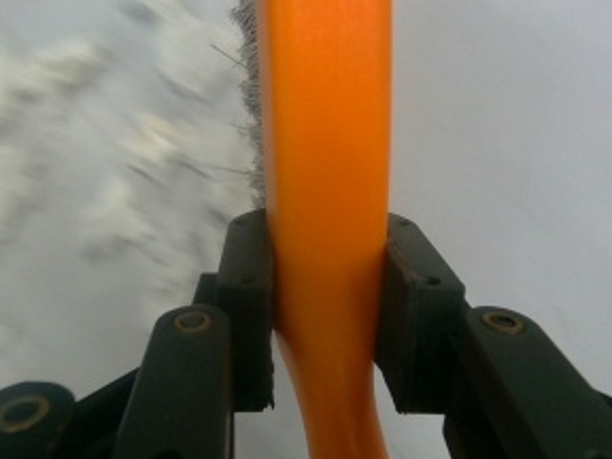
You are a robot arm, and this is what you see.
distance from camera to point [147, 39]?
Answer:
22.1cm
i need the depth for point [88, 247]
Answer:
20.3cm
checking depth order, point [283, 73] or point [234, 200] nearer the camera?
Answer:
Point [283, 73]
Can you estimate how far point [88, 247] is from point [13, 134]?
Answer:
7.0cm
